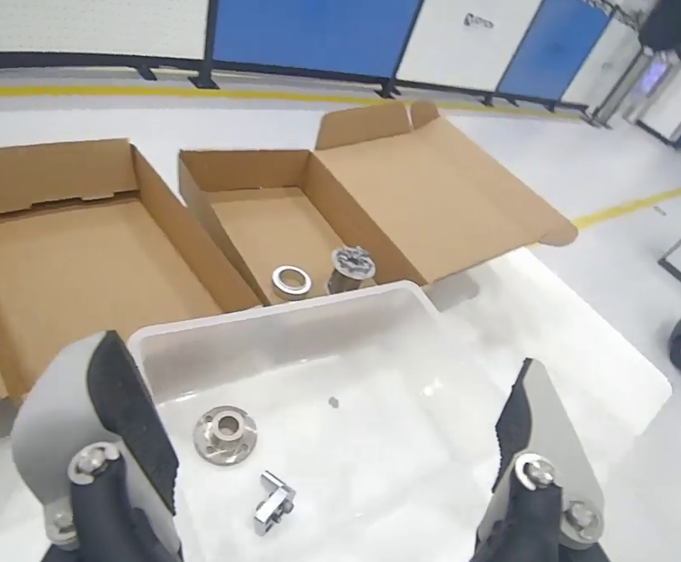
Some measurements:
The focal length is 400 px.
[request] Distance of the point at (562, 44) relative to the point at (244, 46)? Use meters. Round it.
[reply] 3.0 m
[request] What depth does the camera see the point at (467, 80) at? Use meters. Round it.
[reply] 3.6 m
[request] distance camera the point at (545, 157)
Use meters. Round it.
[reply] 3.3 m
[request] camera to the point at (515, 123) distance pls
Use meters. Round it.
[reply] 3.7 m
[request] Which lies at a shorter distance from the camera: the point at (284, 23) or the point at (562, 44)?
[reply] The point at (284, 23)
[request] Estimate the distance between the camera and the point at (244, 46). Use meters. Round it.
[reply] 2.3 m
